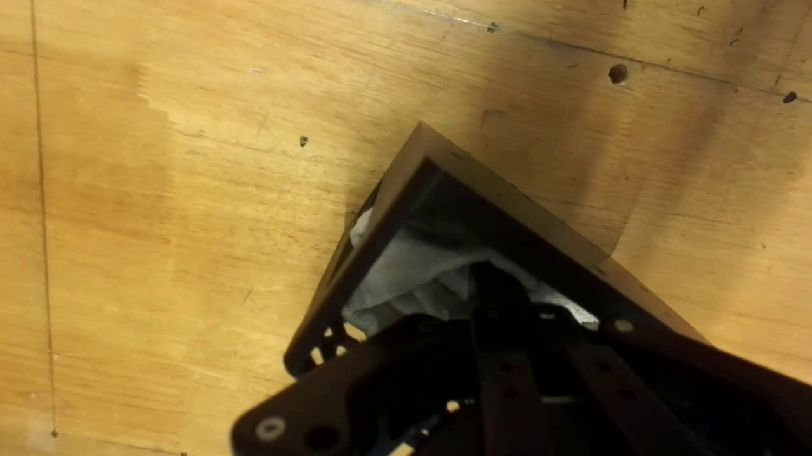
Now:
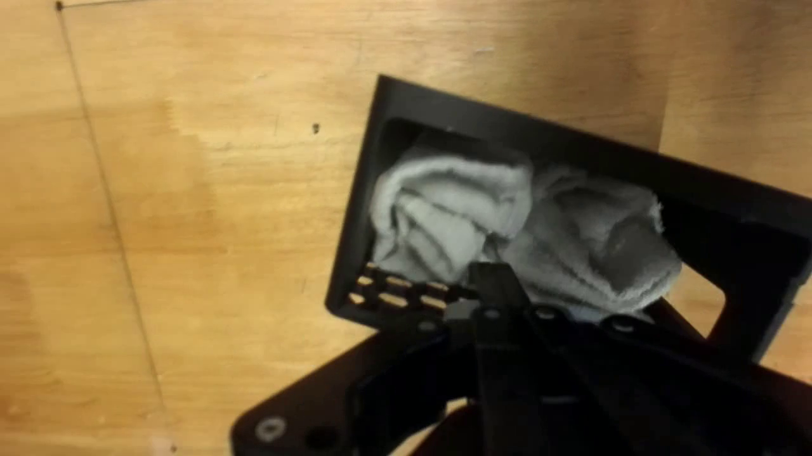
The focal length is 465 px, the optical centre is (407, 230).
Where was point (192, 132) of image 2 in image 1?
[162, 107]
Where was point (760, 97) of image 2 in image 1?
[721, 225]
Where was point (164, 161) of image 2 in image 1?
[120, 130]
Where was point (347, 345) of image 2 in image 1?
[280, 364]
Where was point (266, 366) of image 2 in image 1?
[184, 368]
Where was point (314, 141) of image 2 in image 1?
[298, 154]
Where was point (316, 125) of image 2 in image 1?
[304, 138]
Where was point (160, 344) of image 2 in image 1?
[65, 322]
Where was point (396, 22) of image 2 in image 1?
[416, 59]
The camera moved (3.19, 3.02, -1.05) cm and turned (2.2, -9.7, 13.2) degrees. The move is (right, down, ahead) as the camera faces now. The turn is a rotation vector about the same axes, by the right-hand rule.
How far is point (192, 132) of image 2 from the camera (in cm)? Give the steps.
In image 1: (162, 107)
Lens distortion: small
Corrected for the turn = (162, 107) rotated by (-2.2, 9.7, -13.2) degrees = (239, 180)
Shift in y = 180 - 132 = 48 px
Pixels from centre = 180 - 230 = -50 px
Depth = (focal length * move down - pixels from centre * move ahead) / shift = (465 * 3.02 - (-50) * (-1.05)) / 48 = (1404.3 - 52.5) / 48 = 1351.8 / 48 = 28.2 cm
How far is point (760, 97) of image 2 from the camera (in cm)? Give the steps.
In image 1: (721, 225)
Lens distortion: small
Corrected for the turn = (721, 225) rotated by (-2.2, 9.7, -13.2) degrees = (841, 152)
Shift in x = 841 - 760 = 81 px
Pixels from centre = 841 - 407 = 434 px
Depth = (focal length * move right - pixels from centre * move ahead) / shift = (465 * 3.19 - 434 * (-1.05)) / 81 = (1483.35 - (-455.7)) / 81 = 1939.05 / 81 = 23.9 cm
